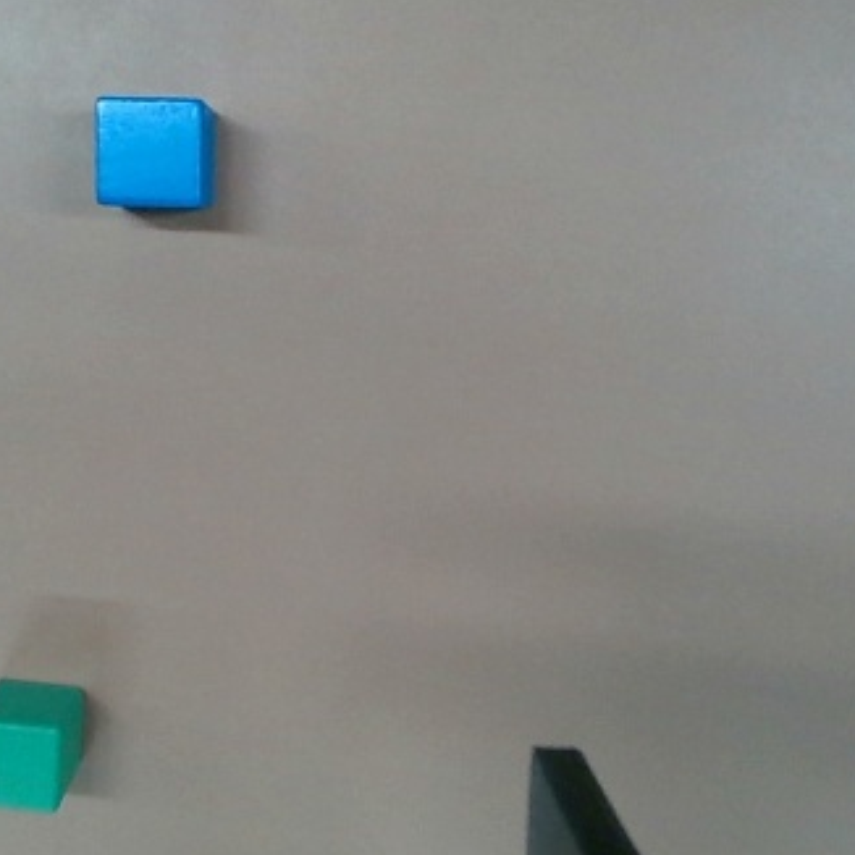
Q1. How wide must the gripper open to fit around the blue block @ <153, 137>?
A1. 5.4cm

Q2. Give me the depth of the blue block @ <153, 137>.
A2. 47.3cm

